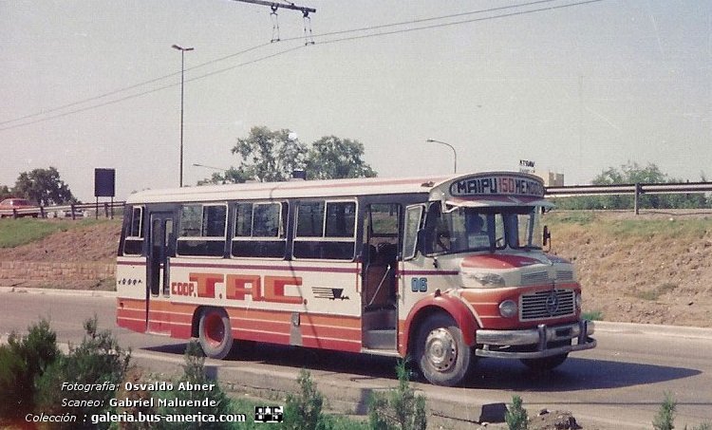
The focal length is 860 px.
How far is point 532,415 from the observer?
8844mm

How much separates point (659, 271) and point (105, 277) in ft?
74.3

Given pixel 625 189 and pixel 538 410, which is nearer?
pixel 538 410

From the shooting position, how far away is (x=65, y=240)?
43.0m

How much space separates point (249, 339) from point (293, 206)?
2.30m

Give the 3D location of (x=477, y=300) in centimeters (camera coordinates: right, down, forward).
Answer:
(154, 108, 1085)

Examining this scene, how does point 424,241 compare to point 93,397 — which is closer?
point 93,397

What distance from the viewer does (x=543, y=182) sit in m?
12.7

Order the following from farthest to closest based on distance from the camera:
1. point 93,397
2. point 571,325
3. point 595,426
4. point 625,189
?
point 625,189
point 571,325
point 595,426
point 93,397

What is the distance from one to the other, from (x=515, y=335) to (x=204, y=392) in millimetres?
5325

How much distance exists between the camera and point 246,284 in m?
13.7

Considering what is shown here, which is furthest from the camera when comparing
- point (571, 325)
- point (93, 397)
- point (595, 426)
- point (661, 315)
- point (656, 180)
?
point (656, 180)

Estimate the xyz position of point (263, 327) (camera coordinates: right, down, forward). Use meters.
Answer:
(-1.45, 1.76, 13.45)

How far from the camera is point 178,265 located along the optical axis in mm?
14766

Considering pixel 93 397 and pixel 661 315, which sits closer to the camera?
pixel 93 397

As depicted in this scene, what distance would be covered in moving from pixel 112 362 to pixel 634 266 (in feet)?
60.8

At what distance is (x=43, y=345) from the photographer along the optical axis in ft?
25.4

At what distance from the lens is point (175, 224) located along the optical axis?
14961mm

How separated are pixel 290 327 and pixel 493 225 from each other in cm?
354

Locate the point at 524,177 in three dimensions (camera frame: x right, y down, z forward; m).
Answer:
(2.40, -0.54, 12.20)

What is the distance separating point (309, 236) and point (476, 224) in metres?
2.72

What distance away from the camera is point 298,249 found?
1305 cm

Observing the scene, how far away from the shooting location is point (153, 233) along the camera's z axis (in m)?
15.3
